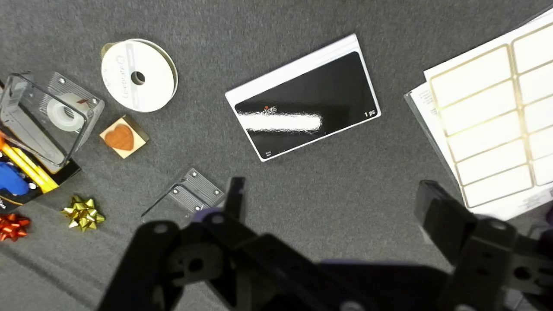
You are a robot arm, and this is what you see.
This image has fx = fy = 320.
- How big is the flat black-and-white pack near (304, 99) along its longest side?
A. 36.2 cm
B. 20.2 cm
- B
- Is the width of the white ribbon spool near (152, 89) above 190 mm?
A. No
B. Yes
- A
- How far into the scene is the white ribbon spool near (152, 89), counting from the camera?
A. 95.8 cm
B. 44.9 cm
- B
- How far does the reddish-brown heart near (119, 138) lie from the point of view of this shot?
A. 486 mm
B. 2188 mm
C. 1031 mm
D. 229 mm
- A
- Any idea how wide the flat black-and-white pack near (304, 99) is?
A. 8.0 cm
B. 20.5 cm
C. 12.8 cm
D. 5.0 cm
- C
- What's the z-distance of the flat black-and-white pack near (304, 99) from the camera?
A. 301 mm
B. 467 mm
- B
